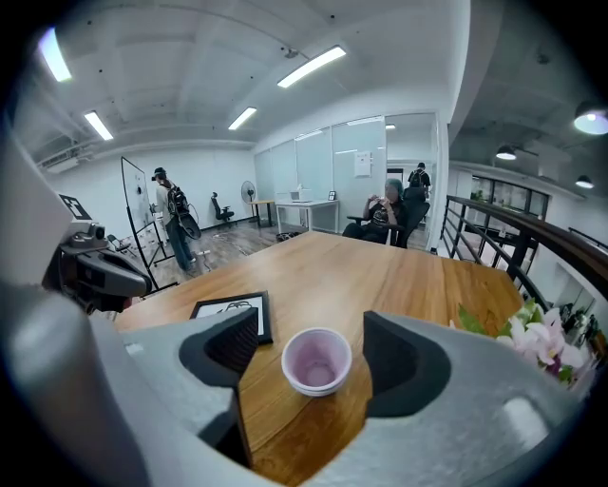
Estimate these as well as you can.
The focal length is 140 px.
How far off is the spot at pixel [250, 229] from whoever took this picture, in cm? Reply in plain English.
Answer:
The camera sees the spot at pixel [250, 229] at a depth of 412.6 centimeters.
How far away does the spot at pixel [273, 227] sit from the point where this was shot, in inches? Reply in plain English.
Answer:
From where the picture was taken, the spot at pixel [273, 227] is about 164.7 inches away.
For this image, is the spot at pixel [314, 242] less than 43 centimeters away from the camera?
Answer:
No
